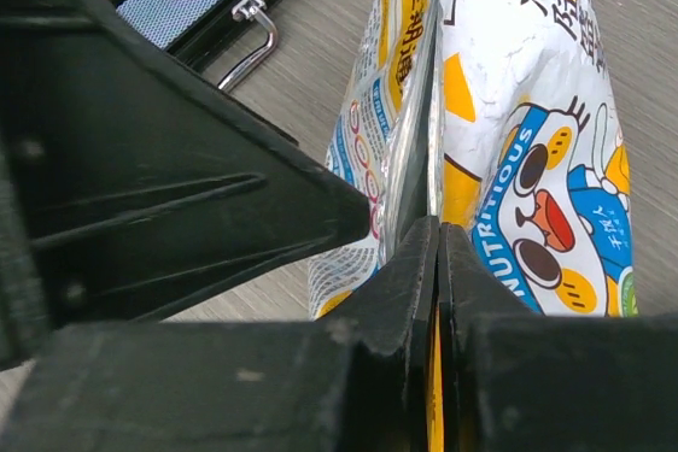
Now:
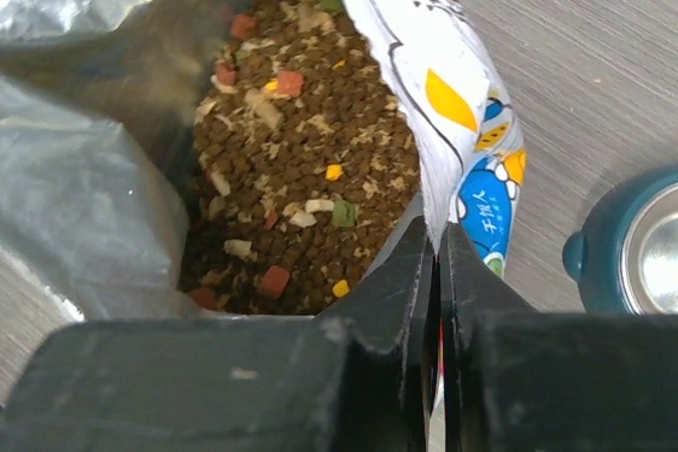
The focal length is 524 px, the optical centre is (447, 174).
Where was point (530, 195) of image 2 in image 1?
hidden
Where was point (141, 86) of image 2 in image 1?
hidden
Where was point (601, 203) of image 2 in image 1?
hidden
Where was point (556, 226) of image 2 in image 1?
hidden
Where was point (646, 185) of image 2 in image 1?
hidden
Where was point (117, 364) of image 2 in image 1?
on the gripper
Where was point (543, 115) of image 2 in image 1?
hidden
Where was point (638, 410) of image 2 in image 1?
on the gripper
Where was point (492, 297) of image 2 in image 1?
on the gripper
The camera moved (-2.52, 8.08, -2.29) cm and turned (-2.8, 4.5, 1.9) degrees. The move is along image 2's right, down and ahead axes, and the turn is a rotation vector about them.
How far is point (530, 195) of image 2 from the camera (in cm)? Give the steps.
Match in image 1: hidden, so can't triangulate
Depth by eye ~ 41.9 cm
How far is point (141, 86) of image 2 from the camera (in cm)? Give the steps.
Match in image 1: hidden, so can't triangulate
Depth by eye ~ 24.9 cm
